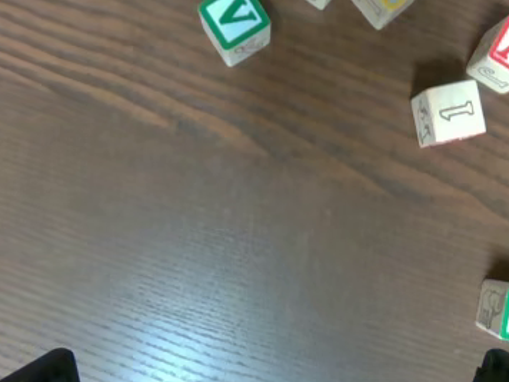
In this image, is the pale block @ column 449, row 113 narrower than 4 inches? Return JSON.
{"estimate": true}
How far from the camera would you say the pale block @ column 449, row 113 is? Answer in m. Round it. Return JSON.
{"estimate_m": 0.26}
